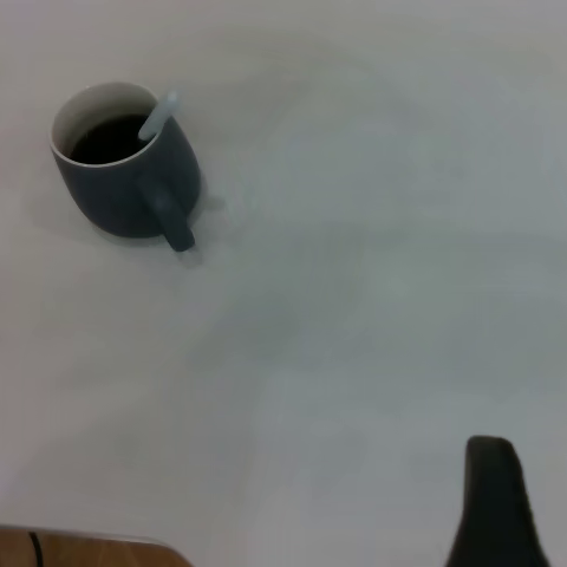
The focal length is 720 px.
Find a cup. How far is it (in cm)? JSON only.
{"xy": [141, 195], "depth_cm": 52.5}
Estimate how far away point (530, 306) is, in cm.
52.6
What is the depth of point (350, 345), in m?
0.512
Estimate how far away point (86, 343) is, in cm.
51.4
